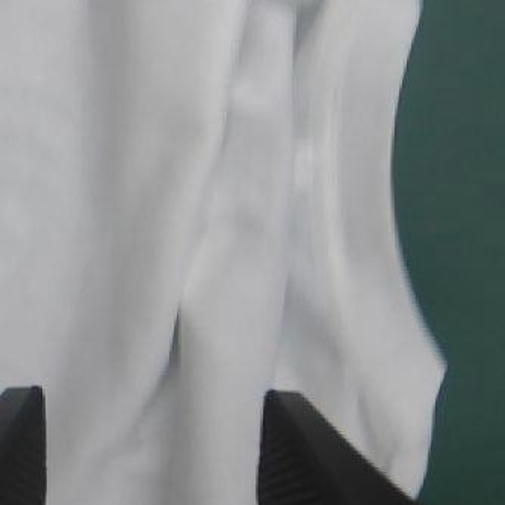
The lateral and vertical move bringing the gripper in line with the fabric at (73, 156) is 26mm to the left and 12mm up.
